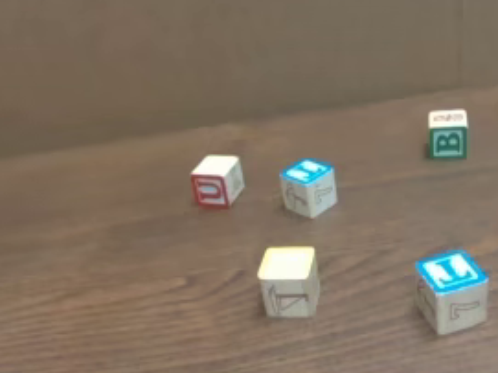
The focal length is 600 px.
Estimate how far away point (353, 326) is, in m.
0.336
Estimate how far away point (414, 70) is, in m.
0.597
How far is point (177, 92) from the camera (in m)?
0.612
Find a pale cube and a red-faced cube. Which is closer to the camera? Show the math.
Pale cube: at (289, 271), depth ≈ 34.0 cm
Red-faced cube: at (219, 184), depth ≈ 45.9 cm
Depths: 34.0 < 45.9
Closer: pale cube
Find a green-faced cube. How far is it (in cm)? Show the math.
Location: (447, 120)
Endpoints: (448, 111), (448, 158)
Size in the image = 158 - 111 = 47 px
Real size ≈ 3.8 cm
Depth = focal length × real size / size in the image = 600 × 3.8 / 47 = 48.5 cm
